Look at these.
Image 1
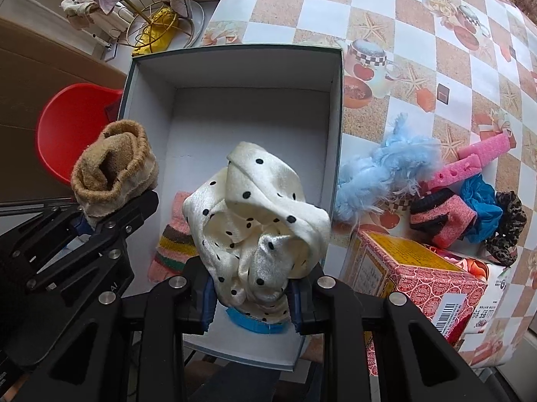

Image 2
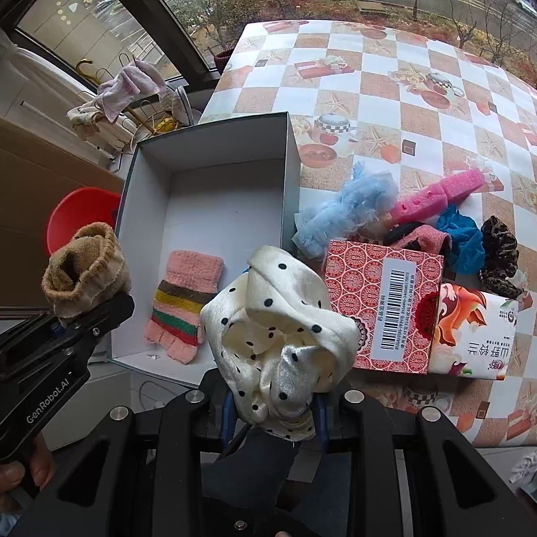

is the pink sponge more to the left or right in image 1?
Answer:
Right
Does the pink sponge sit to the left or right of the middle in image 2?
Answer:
Right
